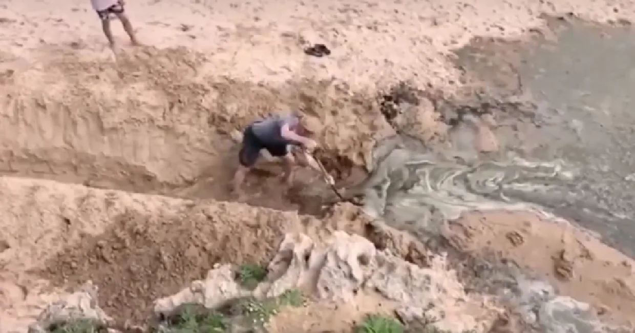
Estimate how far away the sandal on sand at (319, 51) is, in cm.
529.7
